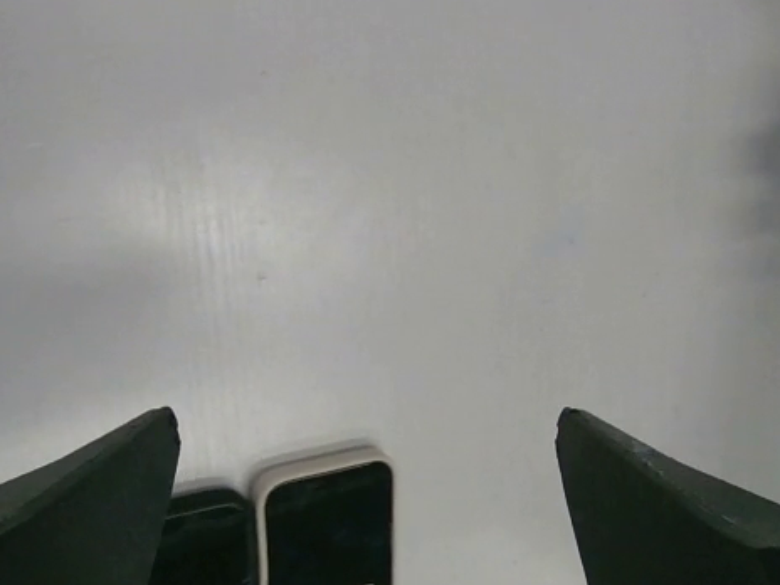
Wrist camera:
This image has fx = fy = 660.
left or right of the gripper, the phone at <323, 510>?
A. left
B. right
A.

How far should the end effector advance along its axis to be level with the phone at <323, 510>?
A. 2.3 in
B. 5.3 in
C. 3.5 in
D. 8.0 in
A.

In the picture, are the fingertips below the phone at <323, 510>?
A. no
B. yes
A.

